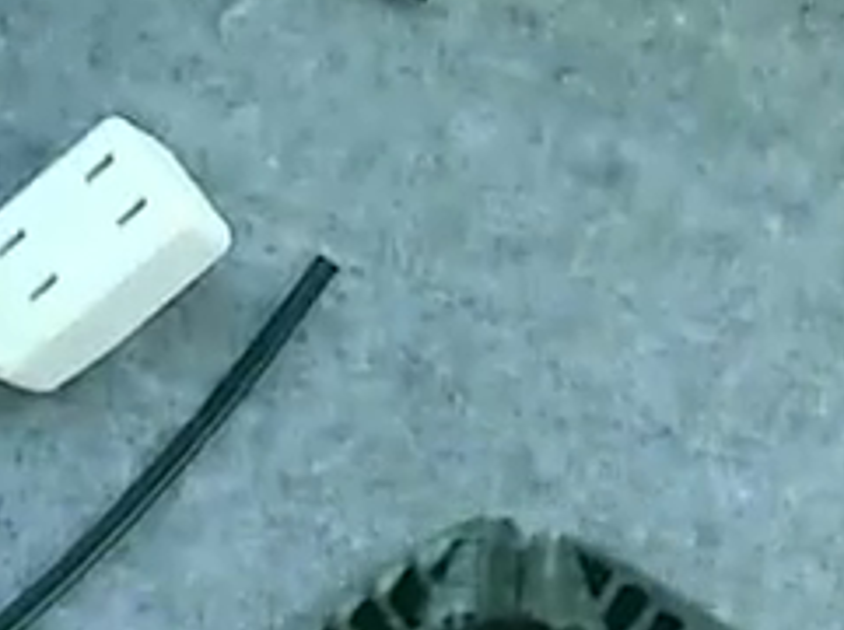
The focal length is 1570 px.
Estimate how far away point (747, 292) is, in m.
0.332
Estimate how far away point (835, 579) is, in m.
0.322
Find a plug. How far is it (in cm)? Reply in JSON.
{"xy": [75, 264], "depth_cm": 29.6}
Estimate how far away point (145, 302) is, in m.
0.304
